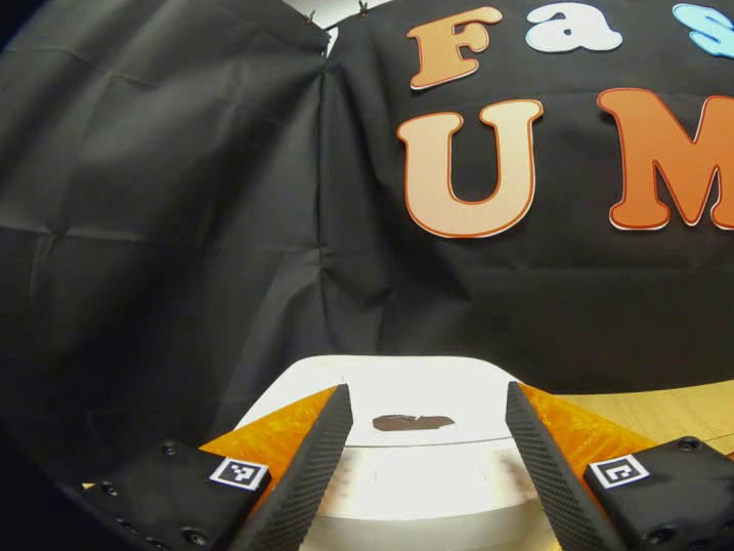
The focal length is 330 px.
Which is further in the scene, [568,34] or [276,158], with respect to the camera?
[276,158]

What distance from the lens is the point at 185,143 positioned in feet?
2.01

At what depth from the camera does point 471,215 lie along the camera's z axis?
656 millimetres

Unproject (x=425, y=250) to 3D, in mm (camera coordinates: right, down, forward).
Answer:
(135, -66, 750)

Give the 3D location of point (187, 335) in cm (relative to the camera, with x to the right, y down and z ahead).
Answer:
(-40.4, 15.7, 64.6)

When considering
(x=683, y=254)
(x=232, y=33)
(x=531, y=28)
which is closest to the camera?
(x=683, y=254)

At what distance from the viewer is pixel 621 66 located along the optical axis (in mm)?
396

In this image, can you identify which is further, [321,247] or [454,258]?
[321,247]

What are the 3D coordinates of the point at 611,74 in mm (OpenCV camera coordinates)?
(499, -482, 417)

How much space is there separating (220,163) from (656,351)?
108.4 centimetres

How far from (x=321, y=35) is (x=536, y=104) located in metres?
0.98

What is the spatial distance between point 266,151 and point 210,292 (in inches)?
17.23

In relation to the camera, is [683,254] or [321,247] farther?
[321,247]

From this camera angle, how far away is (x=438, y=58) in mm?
682

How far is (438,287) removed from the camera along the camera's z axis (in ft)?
2.50

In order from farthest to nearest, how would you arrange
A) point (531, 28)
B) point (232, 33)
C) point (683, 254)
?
point (232, 33)
point (531, 28)
point (683, 254)

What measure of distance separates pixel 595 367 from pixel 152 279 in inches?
37.47

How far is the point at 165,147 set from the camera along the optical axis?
1.883 feet

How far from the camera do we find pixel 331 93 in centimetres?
93.1

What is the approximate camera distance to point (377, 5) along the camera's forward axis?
33.76 inches

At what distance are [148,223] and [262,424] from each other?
63.6 cm

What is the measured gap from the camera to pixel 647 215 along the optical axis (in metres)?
0.43

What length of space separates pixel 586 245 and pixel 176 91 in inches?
38.99
